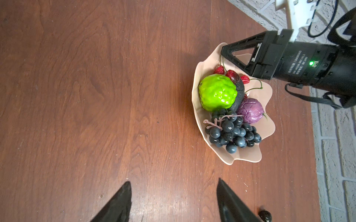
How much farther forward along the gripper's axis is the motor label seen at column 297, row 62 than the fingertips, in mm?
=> Looks like 160mm.
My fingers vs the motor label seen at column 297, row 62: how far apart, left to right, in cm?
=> Close to 20.8cm right.
